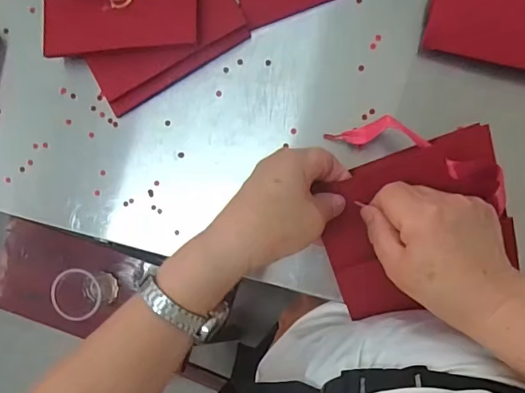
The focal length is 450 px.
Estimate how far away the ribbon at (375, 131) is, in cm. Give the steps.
Edge pixels: (325, 138), (423, 138)
True size ≈ 7.9 cm
Apparent size = 423 − 325 = 98 px
Distance = focal length × true size / apparent size = 450 × 7.9 / 98 = 36.3 cm
